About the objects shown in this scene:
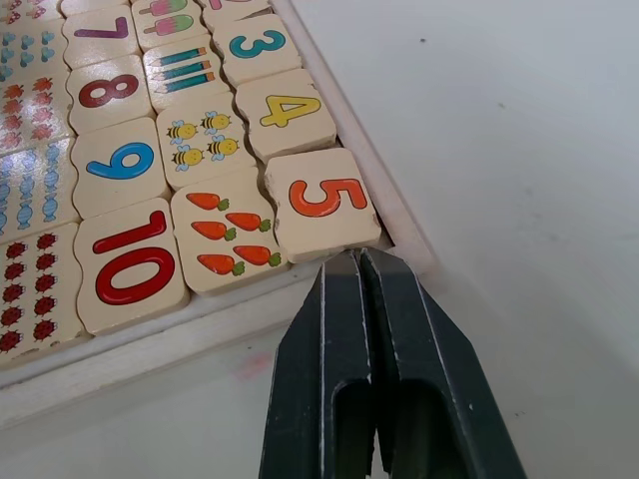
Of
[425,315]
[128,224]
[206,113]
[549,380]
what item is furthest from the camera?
[206,113]

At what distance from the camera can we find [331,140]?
0.414ft

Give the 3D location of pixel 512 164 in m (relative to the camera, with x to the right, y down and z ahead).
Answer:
(0.061, -0.023, 0.121)

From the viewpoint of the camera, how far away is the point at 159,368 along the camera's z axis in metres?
0.095

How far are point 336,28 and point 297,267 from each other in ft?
0.346

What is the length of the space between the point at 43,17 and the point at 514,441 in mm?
229

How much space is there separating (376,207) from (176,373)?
0.070m

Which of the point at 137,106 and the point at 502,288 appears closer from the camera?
the point at 502,288

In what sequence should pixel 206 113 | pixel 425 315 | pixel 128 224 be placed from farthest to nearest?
pixel 206 113 → pixel 128 224 → pixel 425 315

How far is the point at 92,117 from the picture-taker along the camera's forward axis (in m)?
0.135

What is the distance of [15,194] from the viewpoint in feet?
0.396

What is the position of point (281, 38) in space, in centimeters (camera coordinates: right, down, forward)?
(-1.4, -7.7, 14.9)

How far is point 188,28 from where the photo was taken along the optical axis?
15.6cm

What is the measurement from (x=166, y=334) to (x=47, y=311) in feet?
0.106

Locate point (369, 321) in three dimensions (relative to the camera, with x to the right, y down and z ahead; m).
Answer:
(0.009, 0.015, 0.070)

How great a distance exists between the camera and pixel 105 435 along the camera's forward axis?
91mm

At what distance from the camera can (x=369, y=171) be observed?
12.2 cm

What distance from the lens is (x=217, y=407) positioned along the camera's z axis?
9.3 cm

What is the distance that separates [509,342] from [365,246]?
1.68 inches

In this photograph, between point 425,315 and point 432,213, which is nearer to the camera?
point 425,315

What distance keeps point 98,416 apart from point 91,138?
0.088 meters

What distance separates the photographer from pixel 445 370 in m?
0.060

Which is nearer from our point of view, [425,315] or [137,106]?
[425,315]
